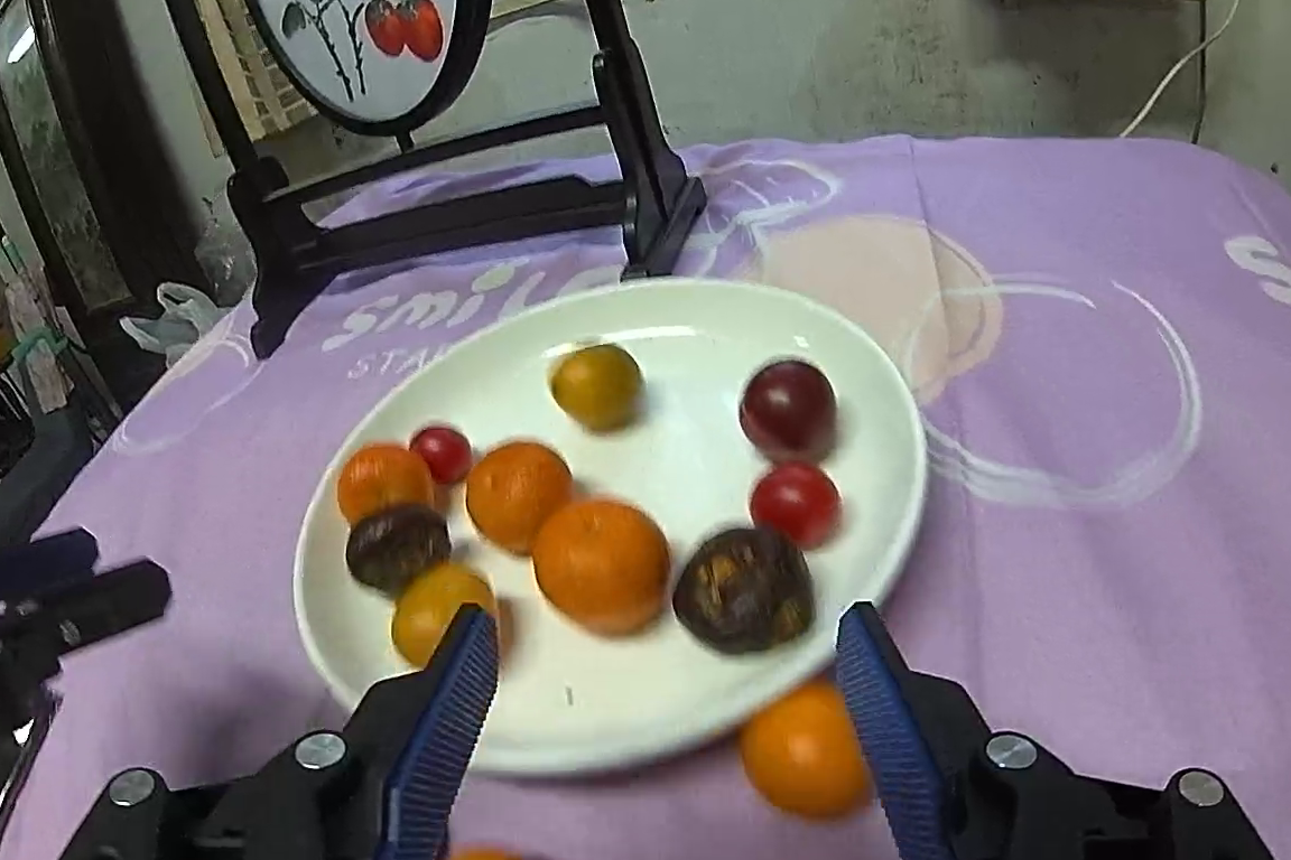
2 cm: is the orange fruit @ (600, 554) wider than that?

Yep.

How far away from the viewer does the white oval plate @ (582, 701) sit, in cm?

About 21.3 cm.

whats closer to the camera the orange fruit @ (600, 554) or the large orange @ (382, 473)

The orange fruit.

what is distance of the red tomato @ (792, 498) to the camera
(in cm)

About 22.7 cm.

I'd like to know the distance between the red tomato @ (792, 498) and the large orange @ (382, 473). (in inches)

About 6.6 in.

